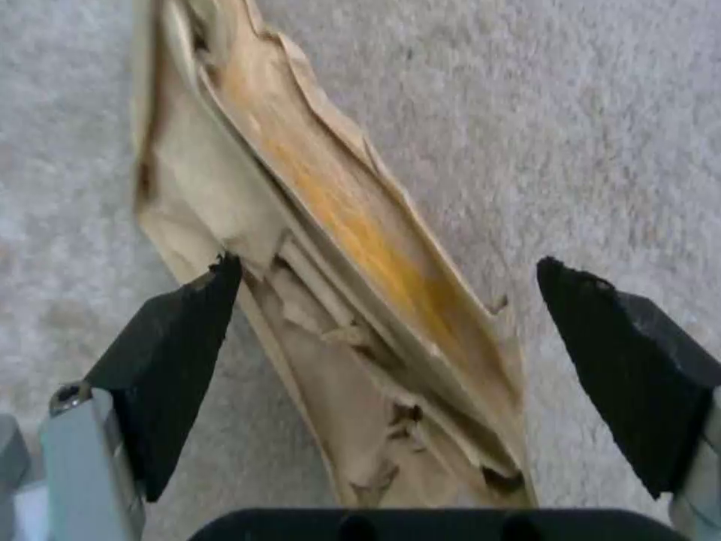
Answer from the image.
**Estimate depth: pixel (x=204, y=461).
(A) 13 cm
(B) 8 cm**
A

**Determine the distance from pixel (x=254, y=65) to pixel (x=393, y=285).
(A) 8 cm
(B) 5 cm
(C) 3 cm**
A

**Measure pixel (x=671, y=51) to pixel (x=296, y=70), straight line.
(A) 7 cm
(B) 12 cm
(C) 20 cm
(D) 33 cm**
C

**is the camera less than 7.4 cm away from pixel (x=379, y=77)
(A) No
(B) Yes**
A

